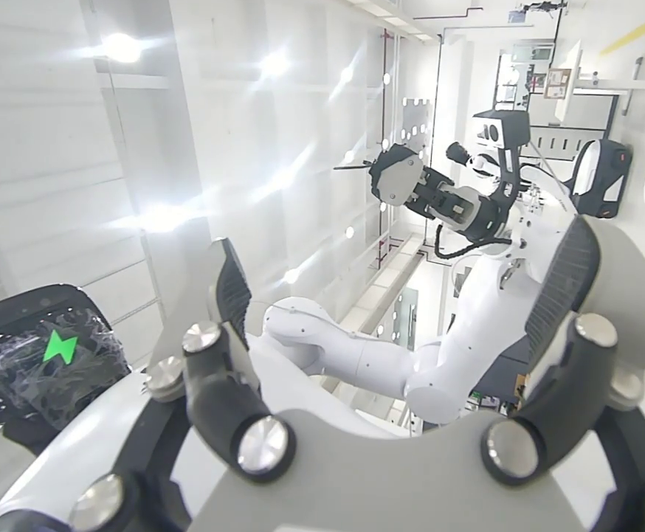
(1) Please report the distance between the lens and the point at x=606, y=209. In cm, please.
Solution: 228.2 centimeters.
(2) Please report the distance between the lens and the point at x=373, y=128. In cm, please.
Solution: 713.1 centimeters.
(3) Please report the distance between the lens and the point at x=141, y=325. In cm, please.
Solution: 548.0 centimeters.
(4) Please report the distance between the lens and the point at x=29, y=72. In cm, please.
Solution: 359.5 centimeters.
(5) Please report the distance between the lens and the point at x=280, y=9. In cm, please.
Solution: 479.6 centimeters.
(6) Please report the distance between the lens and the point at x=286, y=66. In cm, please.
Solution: 517.9 centimeters.
